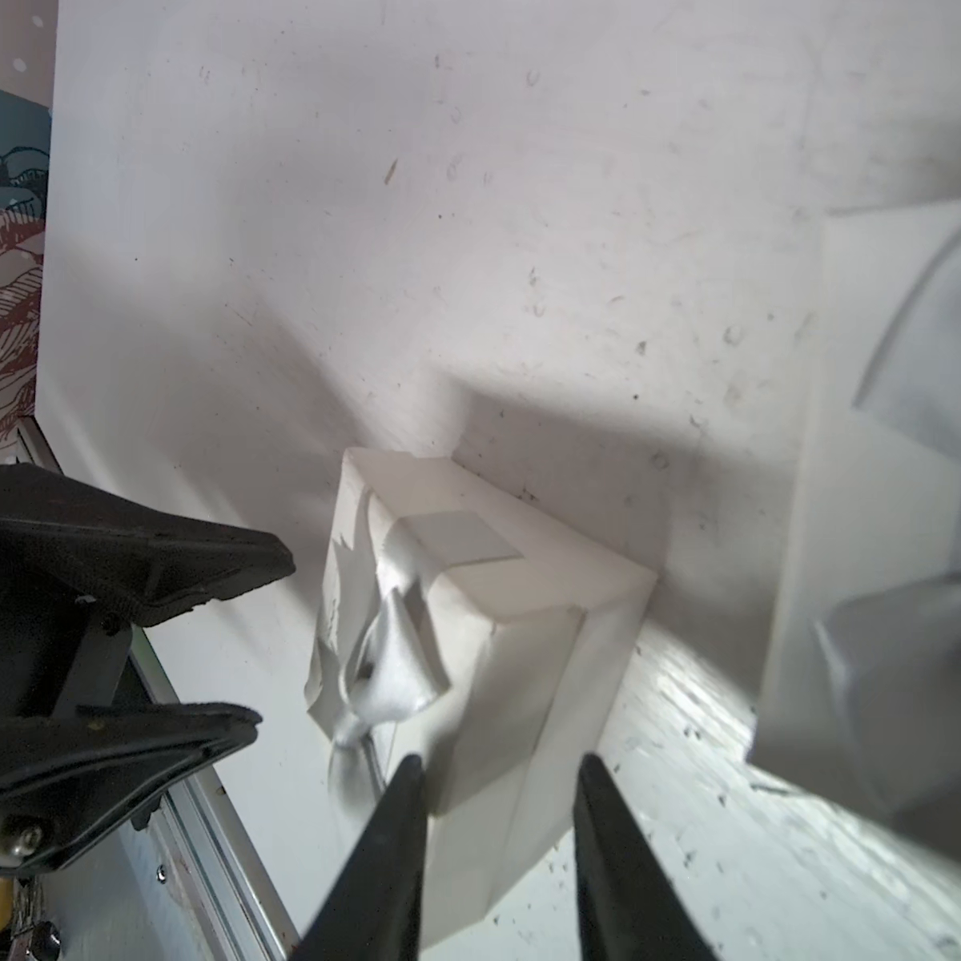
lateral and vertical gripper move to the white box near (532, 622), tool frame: right: 0.5 centimeters, up: 2.6 centimeters
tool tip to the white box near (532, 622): 2.8 centimeters
